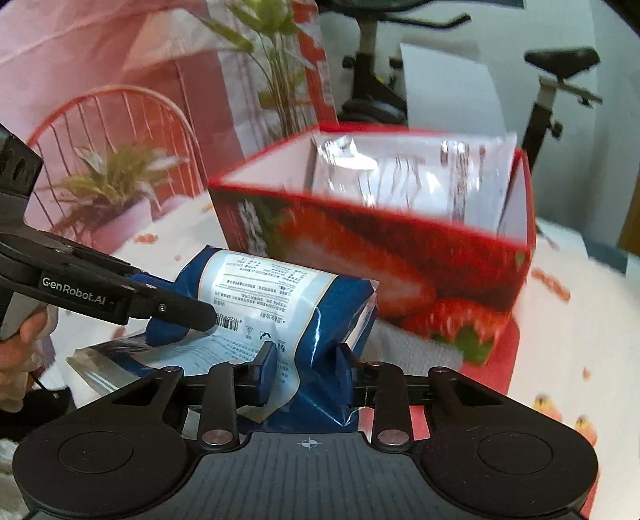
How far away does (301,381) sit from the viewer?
13.8 cm

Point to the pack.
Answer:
[275,304]

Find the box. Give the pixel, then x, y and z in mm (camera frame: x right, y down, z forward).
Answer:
(383, 248), at (57, -24, 215)

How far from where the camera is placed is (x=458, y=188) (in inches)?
12.18

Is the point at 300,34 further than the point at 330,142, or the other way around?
the point at 300,34

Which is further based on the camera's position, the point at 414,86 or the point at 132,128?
the point at 414,86

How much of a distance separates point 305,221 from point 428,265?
10.6 centimetres

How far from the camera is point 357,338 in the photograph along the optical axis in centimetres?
16.1

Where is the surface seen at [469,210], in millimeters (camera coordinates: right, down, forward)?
(190, -82, 305)

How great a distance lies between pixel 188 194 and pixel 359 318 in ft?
1.894

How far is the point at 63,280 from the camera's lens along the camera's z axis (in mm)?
108

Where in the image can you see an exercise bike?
[560, 89]

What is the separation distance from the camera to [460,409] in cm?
6.2

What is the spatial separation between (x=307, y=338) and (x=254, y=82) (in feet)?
2.347

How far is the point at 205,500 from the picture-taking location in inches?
1.53

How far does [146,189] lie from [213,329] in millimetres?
492

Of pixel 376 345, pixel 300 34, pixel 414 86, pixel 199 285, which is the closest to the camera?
pixel 199 285

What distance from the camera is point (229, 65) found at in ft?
1.792

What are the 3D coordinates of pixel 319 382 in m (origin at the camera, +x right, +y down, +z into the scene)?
(0.006, 0.047, 0.134)

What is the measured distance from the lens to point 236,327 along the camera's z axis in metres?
0.162
